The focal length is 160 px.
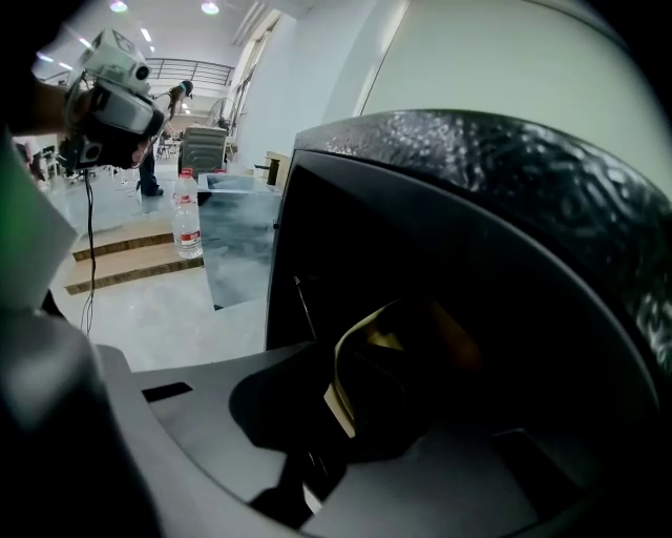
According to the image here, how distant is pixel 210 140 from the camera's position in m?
1.21

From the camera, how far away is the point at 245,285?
3.408 ft

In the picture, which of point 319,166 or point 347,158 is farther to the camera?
point 319,166

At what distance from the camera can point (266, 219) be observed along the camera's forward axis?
85.8 cm

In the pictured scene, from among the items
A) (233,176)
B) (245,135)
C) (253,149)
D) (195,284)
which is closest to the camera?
(233,176)

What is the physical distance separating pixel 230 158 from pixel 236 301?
2.23 m

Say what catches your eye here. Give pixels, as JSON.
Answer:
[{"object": "container", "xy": [362, 337]}]

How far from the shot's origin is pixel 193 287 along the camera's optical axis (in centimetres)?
102.9

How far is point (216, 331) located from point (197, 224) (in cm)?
85.6

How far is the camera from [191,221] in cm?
97.3

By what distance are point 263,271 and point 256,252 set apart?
18.3 centimetres

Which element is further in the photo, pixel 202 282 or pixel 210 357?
pixel 202 282

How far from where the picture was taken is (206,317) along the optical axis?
2.958 feet

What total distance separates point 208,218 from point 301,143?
0.78 m

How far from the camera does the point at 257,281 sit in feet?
3.60

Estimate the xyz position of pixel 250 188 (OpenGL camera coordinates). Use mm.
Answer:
(-655, 588, -1045)

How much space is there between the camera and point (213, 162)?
4.563 ft

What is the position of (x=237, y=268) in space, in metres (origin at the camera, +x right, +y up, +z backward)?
(-0.634, -0.013, -0.919)
